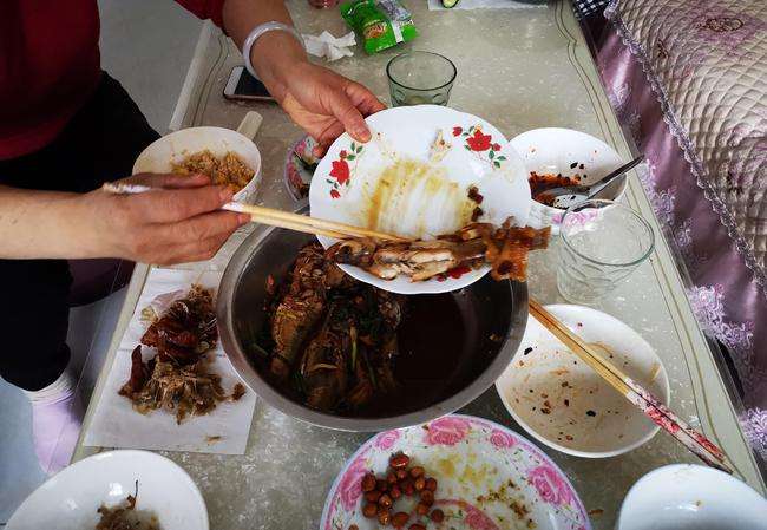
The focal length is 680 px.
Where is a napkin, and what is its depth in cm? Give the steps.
Pixel: (162, 421)
Edge pixels: (159, 268), (174, 450)
Apparent span = sqrt((174 - 159)^2 + (450 - 268)^2) = 183 px
Physical span ≈ 15.4 cm
Depth = focal length * physical span / apparent span = 680 * 15.4 / 183 = 57.2 cm
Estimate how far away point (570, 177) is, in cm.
73.1
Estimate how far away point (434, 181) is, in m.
0.630
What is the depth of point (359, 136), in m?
0.613
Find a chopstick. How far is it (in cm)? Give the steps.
Pixel: (279, 217)
Edge pixels: (104, 184), (406, 239)
Apparent span = sqrt((406 - 104)^2 + (239 - 184)^2) = 307 px
Physical span ≈ 23.8 cm
Depth = focal length * physical span / apparent span = 680 * 23.8 / 307 = 52.7 cm
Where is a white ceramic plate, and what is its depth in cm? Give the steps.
Pixel: (418, 183)
Edge pixels: (309, 195), (524, 169)
Apparent span = sqrt((524 - 309)^2 + (195 - 169)^2) = 217 px
Physical span ≈ 19.7 cm
Depth = focal length * physical span / apparent span = 680 * 19.7 / 217 = 61.7 cm
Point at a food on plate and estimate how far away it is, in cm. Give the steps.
Pixel: (447, 253)
Edge pixels: (332, 260), (546, 243)
Apparent span = sqrt((546 - 332)^2 + (260 - 243)^2) = 215 px
Physical span ≈ 16.8 cm
Depth = focal length * physical span / apparent span = 680 * 16.8 / 215 = 53.1 cm
